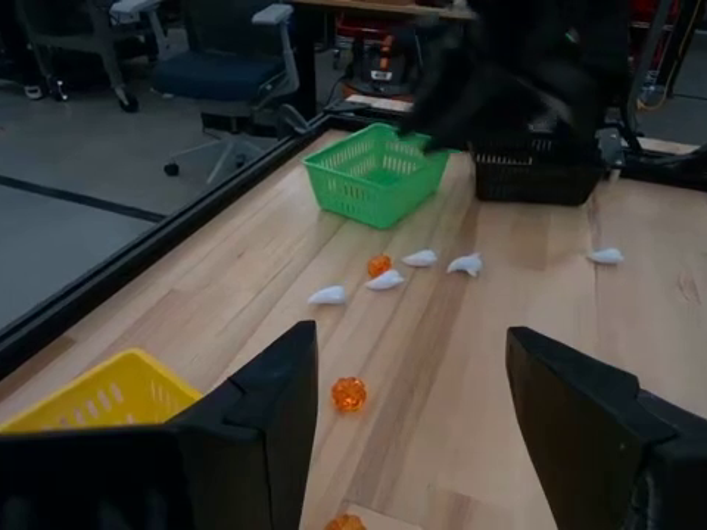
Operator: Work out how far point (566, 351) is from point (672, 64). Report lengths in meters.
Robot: 4.23 m
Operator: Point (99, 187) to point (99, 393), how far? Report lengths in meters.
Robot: 2.38 m
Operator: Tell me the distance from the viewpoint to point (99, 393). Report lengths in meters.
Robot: 0.27 m
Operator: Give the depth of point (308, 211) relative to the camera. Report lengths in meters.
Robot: 0.53 m
